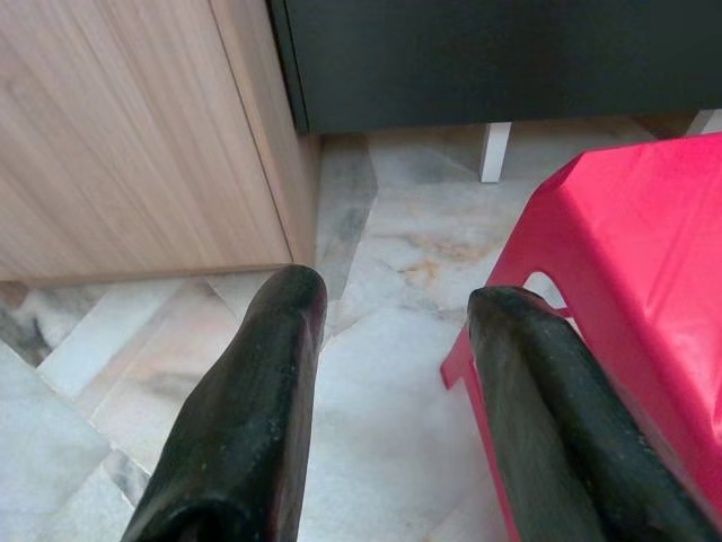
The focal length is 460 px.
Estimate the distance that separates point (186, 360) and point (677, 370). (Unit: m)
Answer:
About 0.685 m apart.
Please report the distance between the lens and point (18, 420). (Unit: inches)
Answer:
27.4 in or so.
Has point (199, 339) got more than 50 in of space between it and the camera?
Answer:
No
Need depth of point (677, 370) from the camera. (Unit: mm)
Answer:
Looks like 242 mm.
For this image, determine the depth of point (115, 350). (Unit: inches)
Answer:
Maybe 29.9 in.
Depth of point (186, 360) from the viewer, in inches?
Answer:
It's about 29.2 in away.
